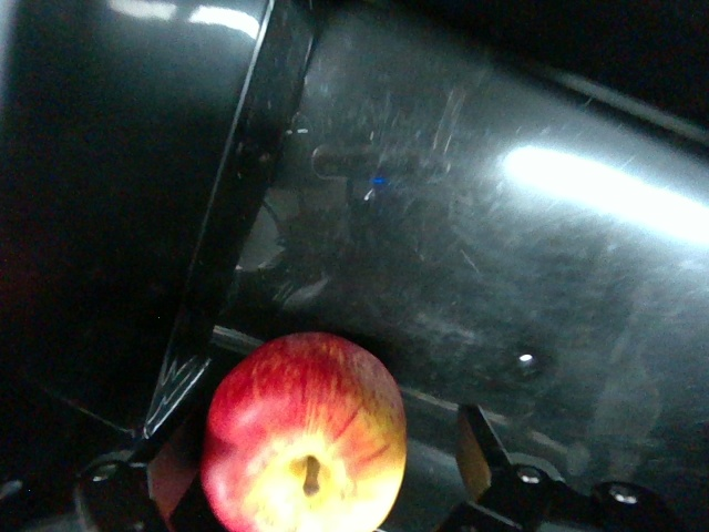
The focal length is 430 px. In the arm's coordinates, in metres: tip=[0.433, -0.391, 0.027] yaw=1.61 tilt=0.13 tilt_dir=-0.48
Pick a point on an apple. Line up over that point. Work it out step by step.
Apple: at (305, 438)
Going straight down, the gripper lands at: (331, 433)
Gap right in the image: about -0.003 m
Gap up in the image: about 0.017 m
Image right, in the arm's axes = (cos(yaw), sin(yaw)) = (cos(1.61), sin(1.61)) = (-0.039, 0.999)
Image up, in the arm's axes = (-sin(yaw), cos(yaw)) = (-0.999, -0.039)
Move = gap right * image right + gap up * image up = -0.003 * (-0.039, 0.999) + 0.017 * (-0.999, -0.039) = (-0.017, -0.004) m
Goal = tip + move = (0.433, -0.391) + (-0.017, -0.004) = (0.416, -0.395) m
Distance to move = sqrt((-0.017)^2 + (-0.004)^2) = 0.017 m
Already lined up (within 0.02 m)? 0.017 < 0.02, so yes
